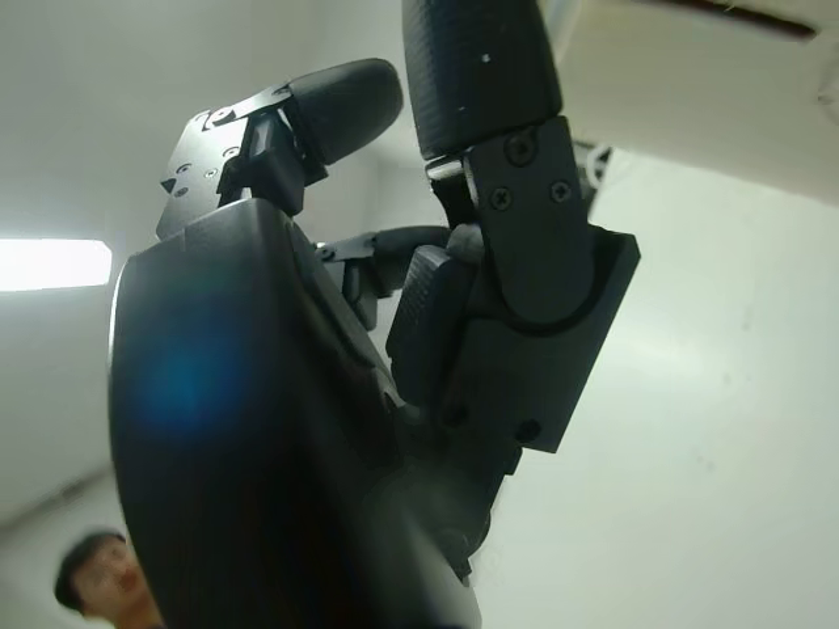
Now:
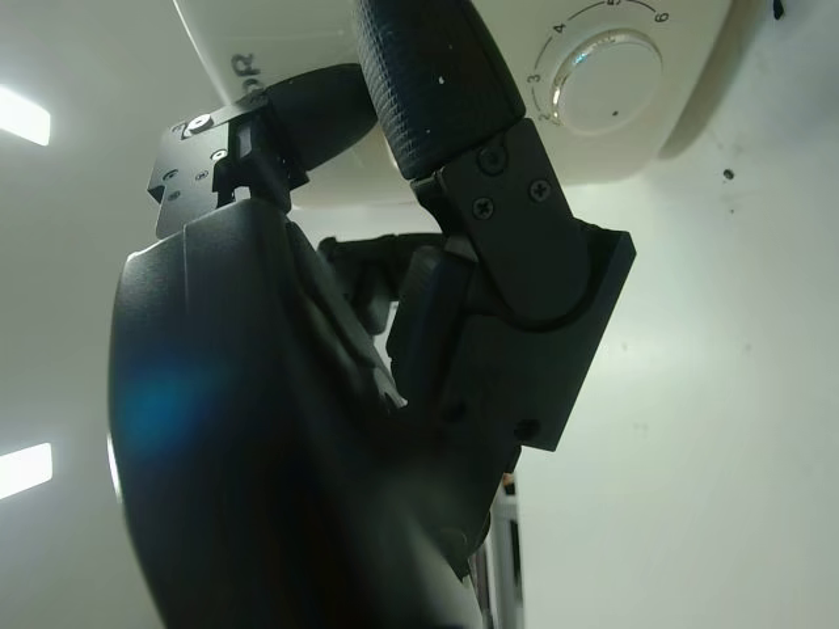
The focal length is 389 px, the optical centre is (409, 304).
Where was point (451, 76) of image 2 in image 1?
moved
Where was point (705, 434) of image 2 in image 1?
[784, 509]
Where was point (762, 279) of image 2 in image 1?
out of view
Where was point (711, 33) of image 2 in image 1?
out of view
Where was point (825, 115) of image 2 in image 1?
out of view
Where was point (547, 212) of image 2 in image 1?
on the gripper
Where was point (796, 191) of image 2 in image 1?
out of view
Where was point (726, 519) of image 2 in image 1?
[762, 590]
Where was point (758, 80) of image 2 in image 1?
out of view
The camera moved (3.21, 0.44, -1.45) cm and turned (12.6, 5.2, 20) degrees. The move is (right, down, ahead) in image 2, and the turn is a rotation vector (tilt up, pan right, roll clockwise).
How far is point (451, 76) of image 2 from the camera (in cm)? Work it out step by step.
Same point in image 1: it moved, so can't triangulate
Depth by eye ≈ 6.7 cm
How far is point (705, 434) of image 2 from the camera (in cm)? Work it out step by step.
Same point in image 1: (784, 509)
Lens distortion: too large to triangulate
Depth by eye ≈ 15.3 cm
